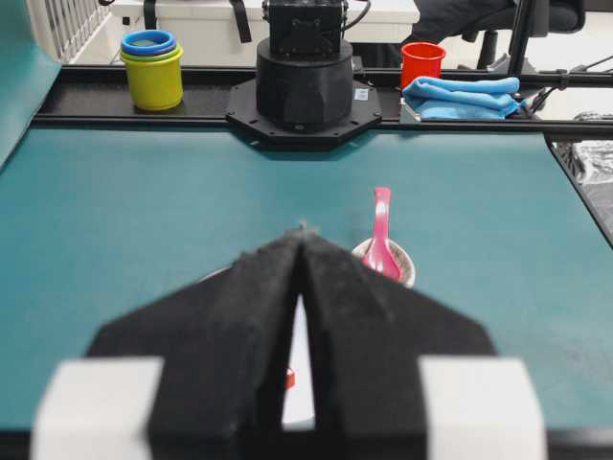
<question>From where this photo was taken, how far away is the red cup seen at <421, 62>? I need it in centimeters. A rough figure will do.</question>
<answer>Somewhere near 90 cm.</answer>
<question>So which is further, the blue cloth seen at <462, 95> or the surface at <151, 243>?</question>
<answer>the blue cloth seen at <462, 95></answer>
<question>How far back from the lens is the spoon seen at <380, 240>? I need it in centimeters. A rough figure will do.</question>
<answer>That's 56 cm.</answer>
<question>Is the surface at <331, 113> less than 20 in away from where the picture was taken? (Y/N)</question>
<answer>N</answer>
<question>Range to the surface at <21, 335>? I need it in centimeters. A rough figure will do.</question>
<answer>It's about 50 cm away.</answer>
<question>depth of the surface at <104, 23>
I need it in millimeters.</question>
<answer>It's about 1345 mm away.</answer>
